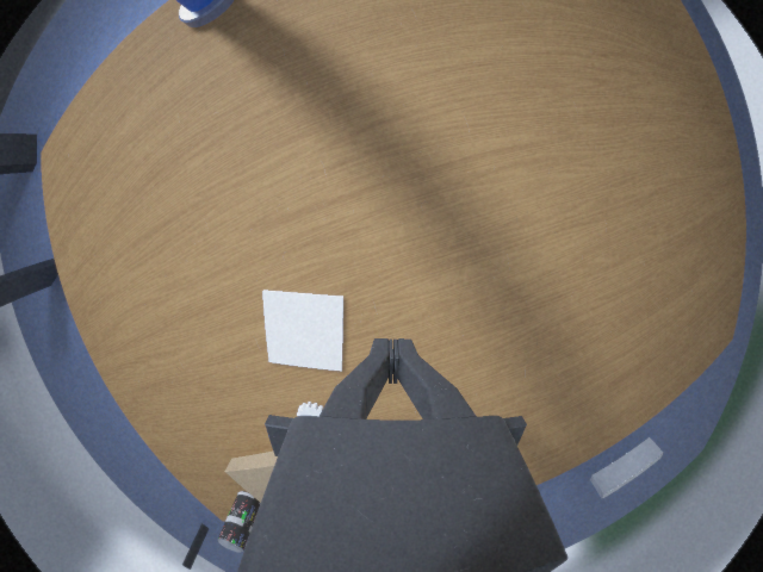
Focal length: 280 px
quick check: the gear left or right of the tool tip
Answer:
Left.
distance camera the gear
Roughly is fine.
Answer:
Approximately 0.32m.
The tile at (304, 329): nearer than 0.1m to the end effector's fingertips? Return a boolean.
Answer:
False
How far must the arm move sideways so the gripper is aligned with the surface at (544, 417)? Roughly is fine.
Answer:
Right by 0.24m.
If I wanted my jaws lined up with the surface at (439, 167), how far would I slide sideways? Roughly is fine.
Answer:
Right by 0.05m.
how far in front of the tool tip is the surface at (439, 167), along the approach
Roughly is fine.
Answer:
Approximately 0.14m.
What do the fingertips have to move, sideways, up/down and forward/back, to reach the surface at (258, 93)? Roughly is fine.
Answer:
Left by 0.14m / up by 0.22m / forward by 0.14m.
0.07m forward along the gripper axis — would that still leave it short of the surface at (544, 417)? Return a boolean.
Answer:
True
